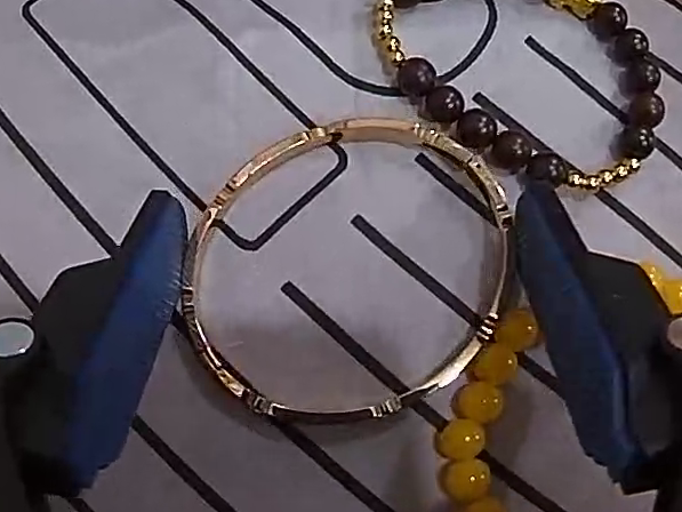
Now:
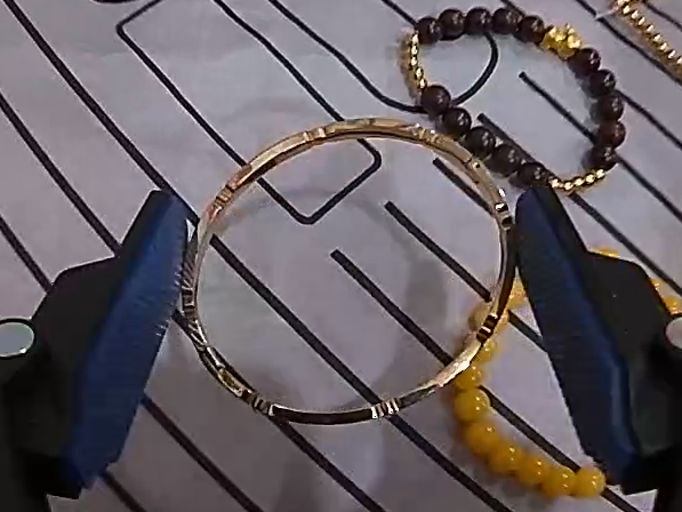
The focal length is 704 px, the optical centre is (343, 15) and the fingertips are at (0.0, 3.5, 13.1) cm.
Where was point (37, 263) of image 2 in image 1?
out of view
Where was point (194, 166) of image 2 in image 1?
[102, 169]
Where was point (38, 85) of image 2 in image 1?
out of view
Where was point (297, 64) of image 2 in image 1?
[239, 41]
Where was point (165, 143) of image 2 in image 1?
[68, 144]
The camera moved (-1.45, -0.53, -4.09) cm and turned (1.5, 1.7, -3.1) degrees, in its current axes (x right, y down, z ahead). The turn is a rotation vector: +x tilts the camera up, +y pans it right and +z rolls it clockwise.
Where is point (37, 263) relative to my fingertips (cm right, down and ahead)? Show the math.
In image 1: out of view, so can't triangulate
Depth by eye ≈ 14.6 cm
Right of the camera ≈ -7.2 cm
Down from the camera ≈ 5.8 cm
From the fingertips = (right, down, depth) - fingertips = (-7.2, 5.8, 14.6) - (0.0, 3.5, 13.1) = (-7.2, 2.3, 1.5) cm
If I closed now, would that point be between the fingertips? no
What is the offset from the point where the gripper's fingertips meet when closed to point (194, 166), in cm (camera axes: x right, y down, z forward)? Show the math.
In image 1: (102, 169)
Lens distortion: large, but it has little effect on this depth
With the camera's turn undone = (102, 169) rotated by (-1.5, -1.7, 3.1) degrees = (68, 176)
Shift in x = 68 - 194 = -126 px
Pixels from centre = 68 - 343 = -275 px
Depth = (focal length × move right - pixels from centre × move ahead) / shift = (704 × (-1.45) - (-275) × (-4.09)) / (-126) = (-1020.8 - 1124.75) / (-126) = -2145.55 / (-126) = 17.0 cm
Right of the camera ≈ -3.7 cm
Down from the camera ≈ 3.8 cm
From the fingertips = (right, down, depth) - fingertips = (-3.7, 3.8, 17.0) - (0.0, 3.5, 13.1) = (-3.7, 0.3, 3.9) cm
If I closed now, would that point be between the fingertips? no
